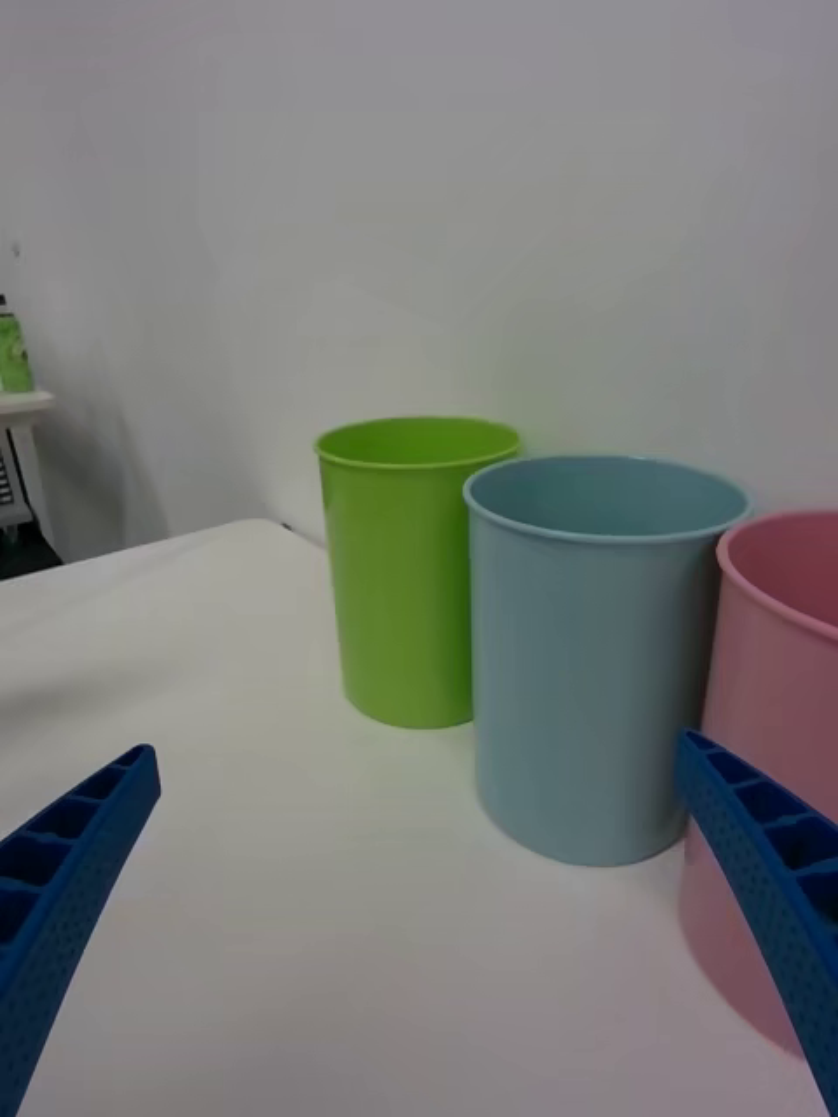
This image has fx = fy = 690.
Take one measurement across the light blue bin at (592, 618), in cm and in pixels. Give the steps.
Actual span ~ 26.5 cm
Opposite edges: (606, 458), (606, 864)
Apparent span = 864 - 458 = 406 px
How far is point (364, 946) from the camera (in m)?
0.377
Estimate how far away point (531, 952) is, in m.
0.371
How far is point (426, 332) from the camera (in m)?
0.644
